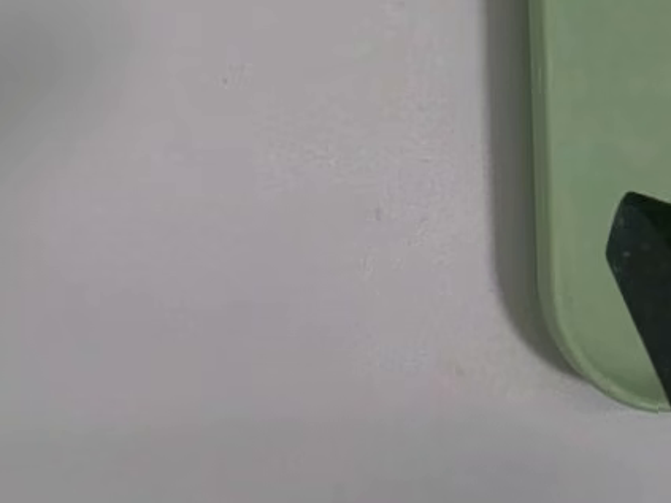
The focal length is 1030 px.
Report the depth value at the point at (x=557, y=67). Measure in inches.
About 10.2in from the camera.
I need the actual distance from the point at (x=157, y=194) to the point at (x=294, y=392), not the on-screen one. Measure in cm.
~5.9cm
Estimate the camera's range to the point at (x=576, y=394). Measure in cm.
That's 27.2cm.
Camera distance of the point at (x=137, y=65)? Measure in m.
Around 0.235m.
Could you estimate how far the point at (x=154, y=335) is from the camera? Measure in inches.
It's about 9.5in away.
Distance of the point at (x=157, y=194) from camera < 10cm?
no
